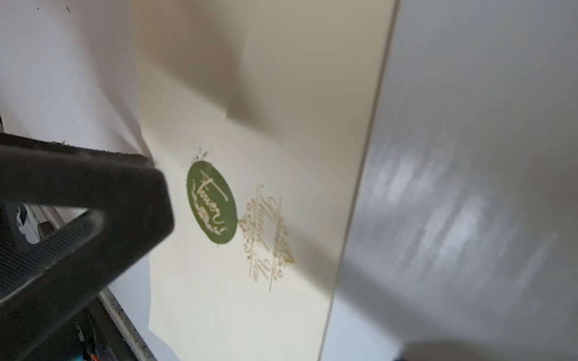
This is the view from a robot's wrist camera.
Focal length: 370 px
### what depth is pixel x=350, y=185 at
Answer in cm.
The camera is 9.5 centimetres from pixel x=350, y=185.

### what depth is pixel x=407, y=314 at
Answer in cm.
The camera is 9.3 centimetres from pixel x=407, y=314.

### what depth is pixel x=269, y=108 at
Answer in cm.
The camera is 10.5 centimetres from pixel x=269, y=108.

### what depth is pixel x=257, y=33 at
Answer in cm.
The camera is 10.0 centimetres from pixel x=257, y=33.

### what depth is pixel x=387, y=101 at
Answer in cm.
The camera is 8.2 centimetres from pixel x=387, y=101.

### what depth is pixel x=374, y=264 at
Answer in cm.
The camera is 9.6 centimetres from pixel x=374, y=264.

